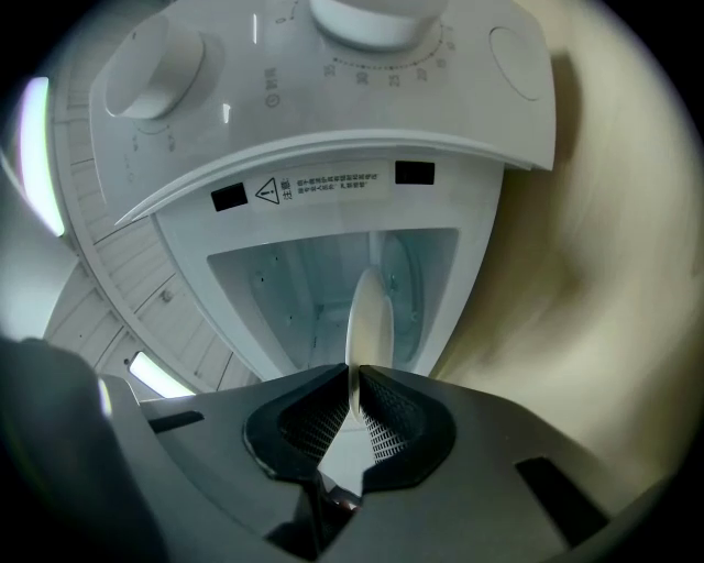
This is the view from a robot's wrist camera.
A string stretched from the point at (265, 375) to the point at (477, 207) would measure 25 cm.
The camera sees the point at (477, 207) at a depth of 8 cm.
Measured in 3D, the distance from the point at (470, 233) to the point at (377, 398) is 12 cm.
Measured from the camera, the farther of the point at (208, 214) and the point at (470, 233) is the point at (470, 233).
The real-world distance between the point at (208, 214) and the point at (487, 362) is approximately 25 cm.
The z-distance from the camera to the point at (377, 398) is 8 cm.
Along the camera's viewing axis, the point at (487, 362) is 13 cm out.
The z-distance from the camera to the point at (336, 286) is 41 cm.
